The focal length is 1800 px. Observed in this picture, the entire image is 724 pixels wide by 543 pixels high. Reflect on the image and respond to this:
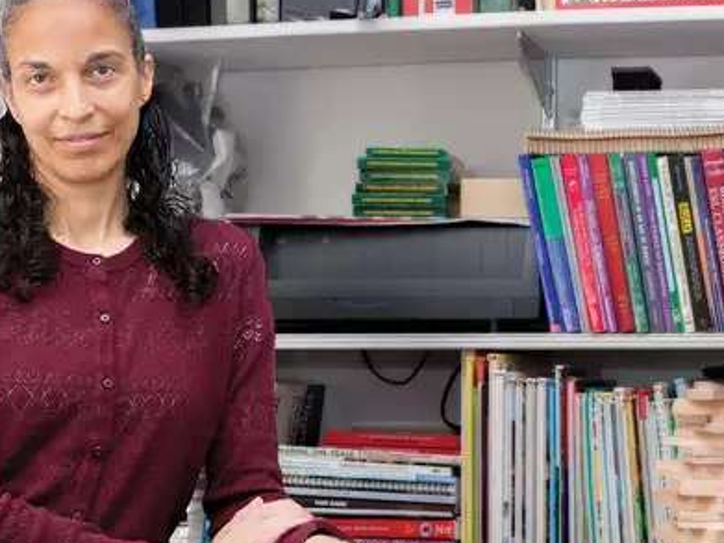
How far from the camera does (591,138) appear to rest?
100 inches

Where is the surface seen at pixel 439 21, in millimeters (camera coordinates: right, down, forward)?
(112, -359, 2600)

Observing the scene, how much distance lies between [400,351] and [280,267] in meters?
0.33

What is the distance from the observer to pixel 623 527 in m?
2.51

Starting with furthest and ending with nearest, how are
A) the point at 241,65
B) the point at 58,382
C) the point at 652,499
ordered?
the point at 241,65
the point at 652,499
the point at 58,382

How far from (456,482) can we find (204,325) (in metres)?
0.76

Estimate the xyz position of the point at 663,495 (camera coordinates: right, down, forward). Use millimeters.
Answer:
(325, 242, 1915)

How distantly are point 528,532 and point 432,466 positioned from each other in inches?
6.8

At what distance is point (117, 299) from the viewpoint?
1900 millimetres

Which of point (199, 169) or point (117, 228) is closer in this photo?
point (117, 228)

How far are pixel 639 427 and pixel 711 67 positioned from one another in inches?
24.8

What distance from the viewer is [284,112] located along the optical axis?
299 centimetres

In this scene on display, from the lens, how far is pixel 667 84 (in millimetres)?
2811

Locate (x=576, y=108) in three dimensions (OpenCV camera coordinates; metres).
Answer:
(0.34, -0.26, 2.84)

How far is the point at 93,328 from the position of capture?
6.13 feet

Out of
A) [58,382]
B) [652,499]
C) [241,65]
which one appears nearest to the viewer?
[58,382]

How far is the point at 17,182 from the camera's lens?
6.41ft

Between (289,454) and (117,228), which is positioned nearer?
(117,228)

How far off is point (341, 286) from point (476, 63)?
506mm

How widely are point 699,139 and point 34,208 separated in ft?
3.31

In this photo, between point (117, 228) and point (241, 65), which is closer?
point (117, 228)

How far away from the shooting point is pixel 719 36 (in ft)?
8.61

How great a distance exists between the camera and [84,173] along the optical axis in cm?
192
